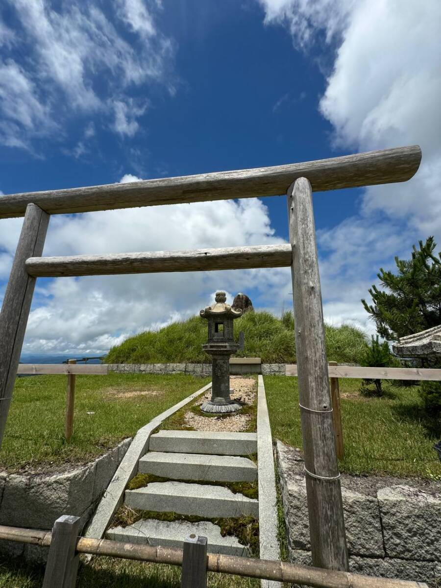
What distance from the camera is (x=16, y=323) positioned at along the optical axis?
282cm

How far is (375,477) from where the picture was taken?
2746 mm

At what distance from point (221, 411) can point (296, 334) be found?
12.9 feet

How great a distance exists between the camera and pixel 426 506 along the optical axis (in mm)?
2363

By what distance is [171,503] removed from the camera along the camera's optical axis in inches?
131

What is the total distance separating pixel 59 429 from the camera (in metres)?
4.11

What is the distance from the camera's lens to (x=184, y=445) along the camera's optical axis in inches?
163

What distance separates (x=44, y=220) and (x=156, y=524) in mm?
3651

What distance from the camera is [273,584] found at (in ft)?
8.15

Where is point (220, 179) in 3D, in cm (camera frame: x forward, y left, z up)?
(272, 0, 111)

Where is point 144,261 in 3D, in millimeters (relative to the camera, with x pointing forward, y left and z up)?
(2752, 744, 314)

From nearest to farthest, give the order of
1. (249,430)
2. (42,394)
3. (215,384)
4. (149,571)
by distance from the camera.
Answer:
(149,571)
(249,430)
(215,384)
(42,394)

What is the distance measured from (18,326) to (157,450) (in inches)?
104

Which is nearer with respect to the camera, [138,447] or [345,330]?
[138,447]

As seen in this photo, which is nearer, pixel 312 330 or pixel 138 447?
pixel 312 330

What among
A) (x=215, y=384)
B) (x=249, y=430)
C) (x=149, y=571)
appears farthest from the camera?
(x=215, y=384)

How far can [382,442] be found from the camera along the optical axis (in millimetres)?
3555

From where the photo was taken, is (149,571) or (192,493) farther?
(192,493)

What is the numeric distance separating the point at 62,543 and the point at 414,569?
282 cm

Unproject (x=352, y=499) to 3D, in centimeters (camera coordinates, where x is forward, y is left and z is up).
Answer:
(245, -115, -178)

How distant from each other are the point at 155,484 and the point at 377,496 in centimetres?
258

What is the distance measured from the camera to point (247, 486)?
3.44 meters

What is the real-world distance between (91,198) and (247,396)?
19.1 feet
